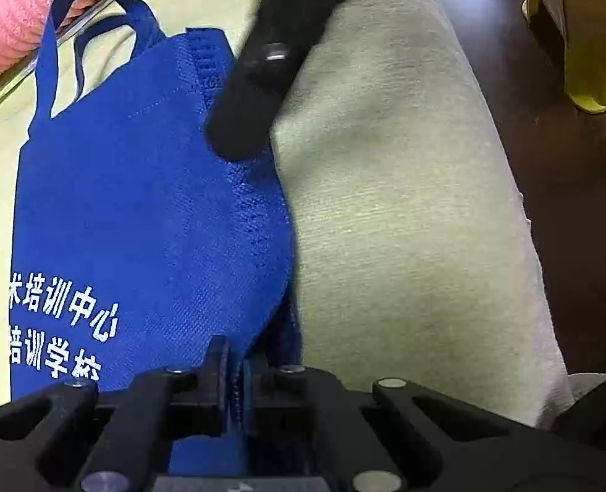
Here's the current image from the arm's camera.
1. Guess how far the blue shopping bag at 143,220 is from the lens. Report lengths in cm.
17.7 cm
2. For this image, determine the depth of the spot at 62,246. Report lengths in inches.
7.5 in
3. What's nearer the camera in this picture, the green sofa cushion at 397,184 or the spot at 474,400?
the spot at 474,400
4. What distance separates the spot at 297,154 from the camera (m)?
0.210 m
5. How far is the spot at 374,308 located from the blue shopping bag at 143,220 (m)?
0.097 m
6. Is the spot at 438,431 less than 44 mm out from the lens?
no
